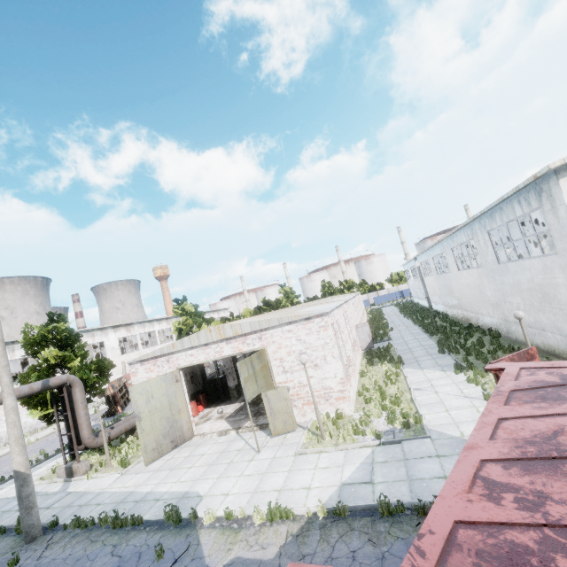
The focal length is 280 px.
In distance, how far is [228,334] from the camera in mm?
15180

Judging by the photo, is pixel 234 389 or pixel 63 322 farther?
pixel 234 389

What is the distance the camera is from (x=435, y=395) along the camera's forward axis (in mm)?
13141

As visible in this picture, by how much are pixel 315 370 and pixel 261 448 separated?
13.8ft

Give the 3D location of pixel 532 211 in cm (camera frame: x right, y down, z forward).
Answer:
(1079, -314, 1231)

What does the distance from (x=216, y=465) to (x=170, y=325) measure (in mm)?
44464

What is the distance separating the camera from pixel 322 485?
8.98 metres

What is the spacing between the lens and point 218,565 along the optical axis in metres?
7.00

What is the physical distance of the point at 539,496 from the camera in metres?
2.88

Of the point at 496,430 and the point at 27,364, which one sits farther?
the point at 27,364

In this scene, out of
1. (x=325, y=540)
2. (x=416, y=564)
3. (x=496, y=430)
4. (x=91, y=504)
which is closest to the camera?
(x=416, y=564)

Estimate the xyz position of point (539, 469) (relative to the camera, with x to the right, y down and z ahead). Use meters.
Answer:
(2.94, 2.14, 3.25)

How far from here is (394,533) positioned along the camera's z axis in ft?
21.5

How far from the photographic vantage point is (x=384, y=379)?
16.1 metres

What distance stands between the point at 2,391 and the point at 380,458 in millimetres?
14001

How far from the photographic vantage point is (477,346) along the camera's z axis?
733 inches

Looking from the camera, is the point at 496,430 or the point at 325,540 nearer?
the point at 496,430

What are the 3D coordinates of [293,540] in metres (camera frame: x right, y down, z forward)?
(0.25, 6.38, 7.03)

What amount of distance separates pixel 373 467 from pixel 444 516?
726 cm

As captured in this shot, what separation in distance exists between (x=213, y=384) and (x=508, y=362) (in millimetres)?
20352

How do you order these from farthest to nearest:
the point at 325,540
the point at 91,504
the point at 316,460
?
1. the point at 91,504
2. the point at 316,460
3. the point at 325,540

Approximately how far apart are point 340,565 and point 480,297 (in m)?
20.7

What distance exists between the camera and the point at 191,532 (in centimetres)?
841
